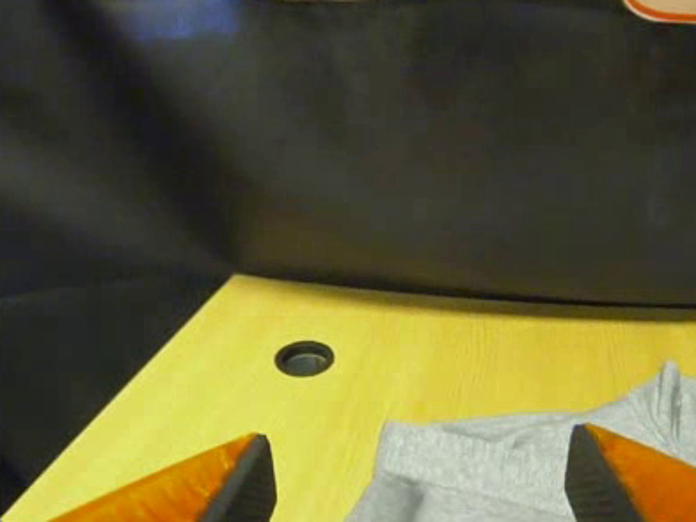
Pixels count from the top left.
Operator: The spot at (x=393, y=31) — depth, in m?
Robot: Looks like 0.385 m.
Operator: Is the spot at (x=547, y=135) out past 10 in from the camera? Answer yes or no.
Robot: Yes.
